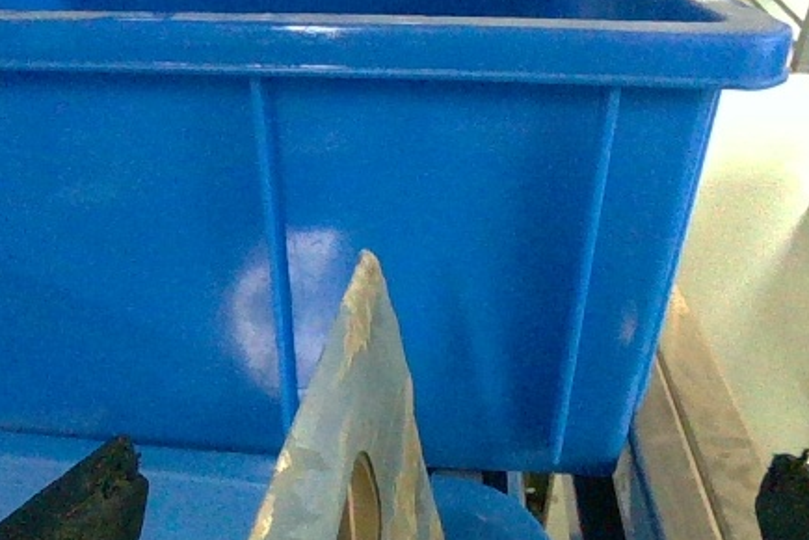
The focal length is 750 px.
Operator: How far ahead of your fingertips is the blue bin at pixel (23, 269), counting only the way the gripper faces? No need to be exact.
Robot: About 6 in
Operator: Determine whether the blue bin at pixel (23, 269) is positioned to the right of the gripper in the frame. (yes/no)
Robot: No
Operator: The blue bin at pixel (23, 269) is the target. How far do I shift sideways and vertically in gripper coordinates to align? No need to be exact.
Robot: Left 5 in / down 2 in
